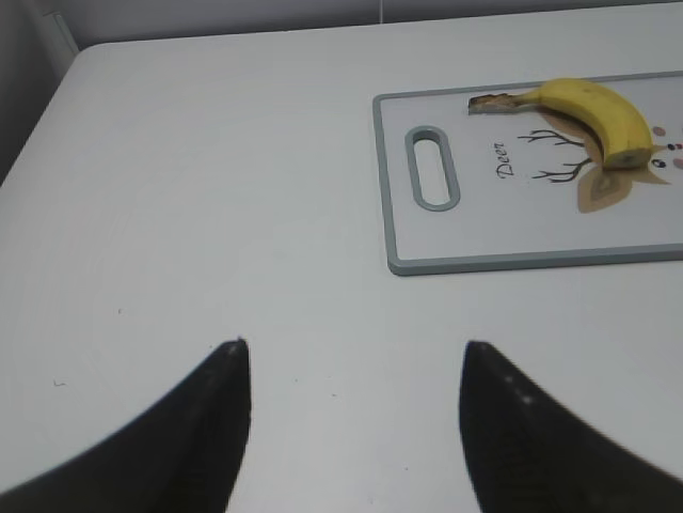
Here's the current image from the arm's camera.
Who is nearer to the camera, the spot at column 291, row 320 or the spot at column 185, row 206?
The spot at column 291, row 320

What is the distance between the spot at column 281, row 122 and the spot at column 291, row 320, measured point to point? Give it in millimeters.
Roughly 238 mm

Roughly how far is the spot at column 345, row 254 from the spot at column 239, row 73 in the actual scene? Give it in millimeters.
Roughly 299 mm

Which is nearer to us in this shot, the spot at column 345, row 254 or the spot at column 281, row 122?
The spot at column 345, row 254

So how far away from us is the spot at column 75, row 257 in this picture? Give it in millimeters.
Roughly 443 mm

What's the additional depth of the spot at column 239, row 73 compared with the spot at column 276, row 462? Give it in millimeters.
Roughly 283 mm

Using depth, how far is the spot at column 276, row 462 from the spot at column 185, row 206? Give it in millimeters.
Roughly 245 mm

